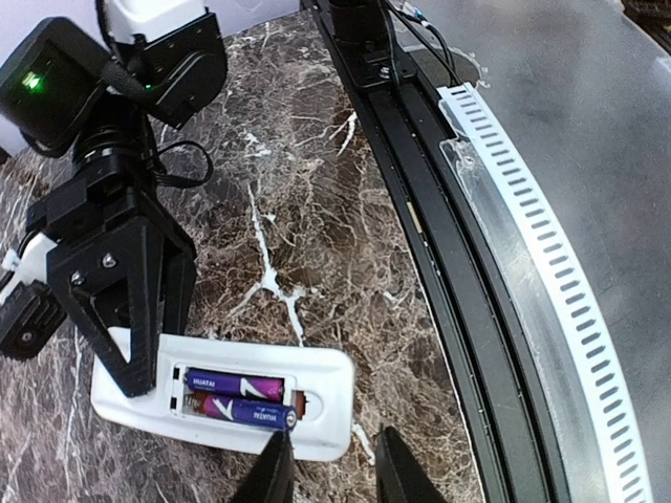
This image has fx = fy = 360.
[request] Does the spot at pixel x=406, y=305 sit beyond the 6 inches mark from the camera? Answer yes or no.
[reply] Yes.
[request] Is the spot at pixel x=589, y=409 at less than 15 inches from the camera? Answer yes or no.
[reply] Yes.
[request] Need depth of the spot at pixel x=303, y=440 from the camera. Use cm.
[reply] Approximately 13.1 centimetres.
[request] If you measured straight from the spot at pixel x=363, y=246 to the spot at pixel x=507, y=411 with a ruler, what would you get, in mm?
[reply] Estimated: 163 millimetres.
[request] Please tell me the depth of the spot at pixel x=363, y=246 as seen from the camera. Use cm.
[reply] I'd estimate 27.9 centimetres.
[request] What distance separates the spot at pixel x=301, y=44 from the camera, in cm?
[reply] 41.5 centimetres or so.
